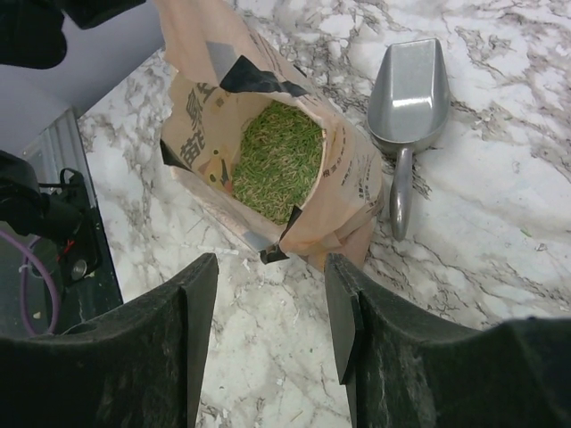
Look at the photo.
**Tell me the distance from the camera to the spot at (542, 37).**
About 36.1cm

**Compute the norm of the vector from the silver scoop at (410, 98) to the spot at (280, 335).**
About 29.6cm

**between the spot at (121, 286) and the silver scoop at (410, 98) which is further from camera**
The spot at (121, 286)

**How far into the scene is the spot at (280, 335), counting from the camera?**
About 35.8cm

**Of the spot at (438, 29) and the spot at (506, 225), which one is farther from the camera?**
The spot at (438, 29)

